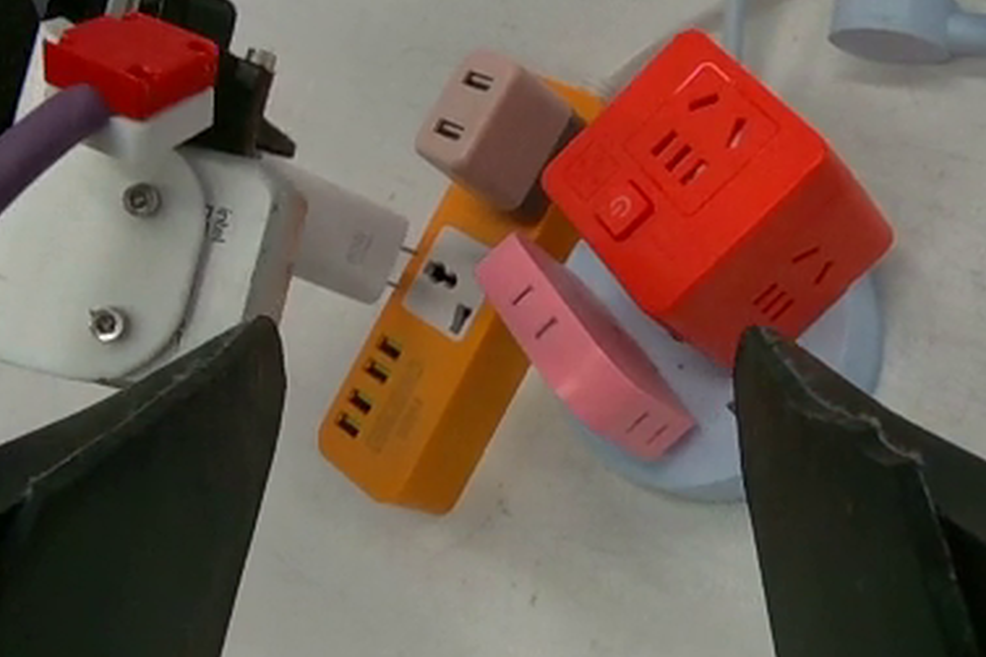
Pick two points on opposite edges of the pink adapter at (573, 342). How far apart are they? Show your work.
Real span ≈ 7.2 cm
Opposite edges: (493, 249), (666, 450)
Span in the image = √((666 - 493)² + (450 - 249)²) = 265 px
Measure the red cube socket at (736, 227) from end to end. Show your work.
Real span ≈ 7.9 cm
Opposite edges: (611, 102), (820, 311)
Span in the image = √((820 - 611)² + (311 - 102)²) = 296 px
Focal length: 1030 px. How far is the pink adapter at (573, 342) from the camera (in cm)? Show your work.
Distance from the camera = focal length × real span / span in the image = 1030 × 7.2 / 265 = 28.0 cm
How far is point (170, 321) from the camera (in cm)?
16.0
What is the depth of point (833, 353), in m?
0.277
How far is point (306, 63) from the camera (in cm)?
50.7
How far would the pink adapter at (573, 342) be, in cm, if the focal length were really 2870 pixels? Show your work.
Distance from the camera = focal length × real span / span in the image = 2870 × 7.2 / 265 = 78.0 cm
